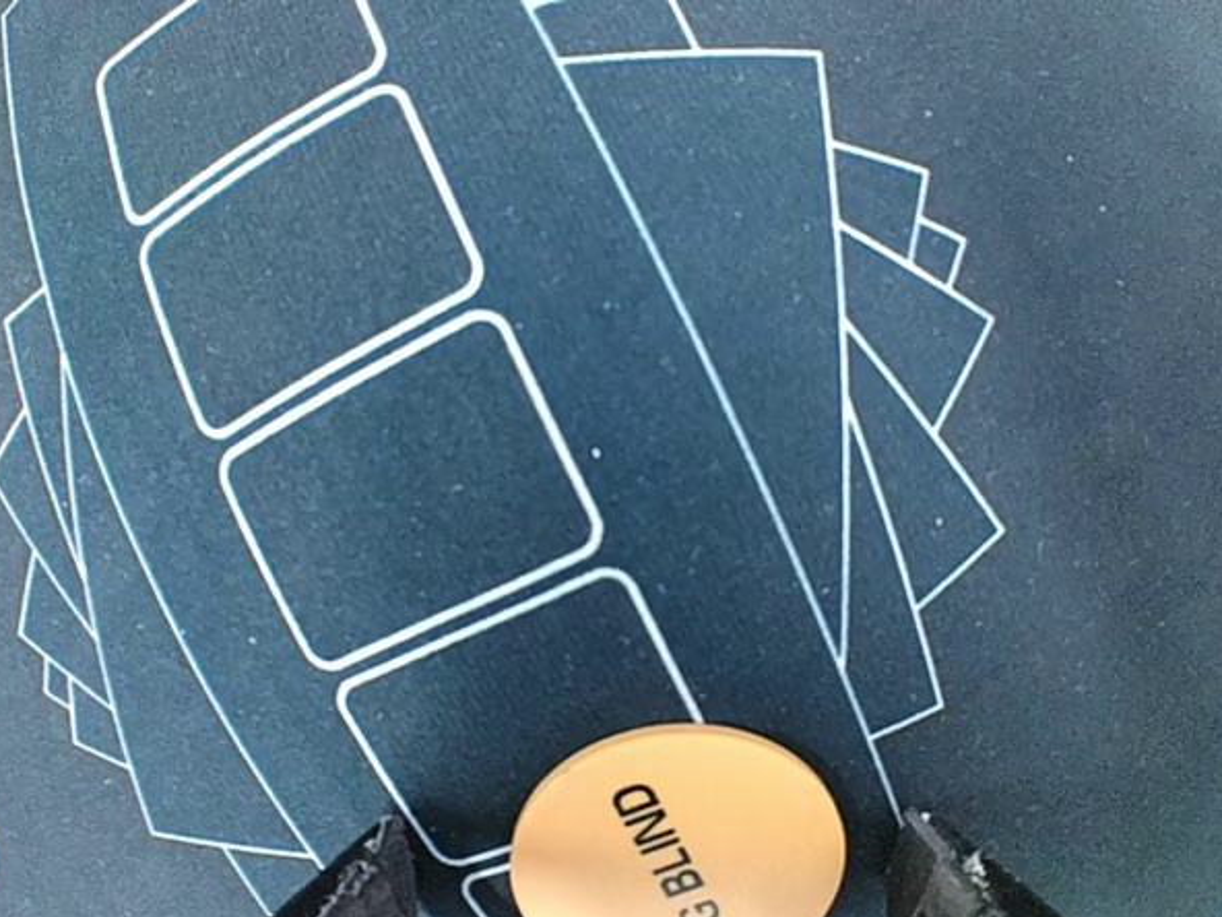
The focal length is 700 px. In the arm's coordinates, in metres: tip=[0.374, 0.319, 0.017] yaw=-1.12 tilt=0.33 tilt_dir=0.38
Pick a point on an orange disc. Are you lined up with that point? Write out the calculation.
Orange disc: at (680, 851)
Going straight down, the gripper lands at: (657, 866)
Error right in the image ≈ 0.003 m
Error up in the image ≈ 0.004 m
Image right, in the arm's axes = (cos(yaw), sin(yaw)) = (cos(-1.12), sin(-1.12)) = (0.436, -0.900)
Image up, in the arm's axes = (-sin(yaw), cos(yaw)) = (0.900, 0.436)
Move = error right × image right + error up × image up = 0.003 × (0.436, -0.900) + 0.004 × (0.900, 0.436) = (0.005, -0.001) m
Target = tip + move = (0.374, 0.319) + (0.005, -0.001) = (0.379, 0.318) m
Length of the move = √(0.005² + (-0.001)²) = 0.005 m
Lined up (within 0.02 m)? 0.005 < 0.02, so yes
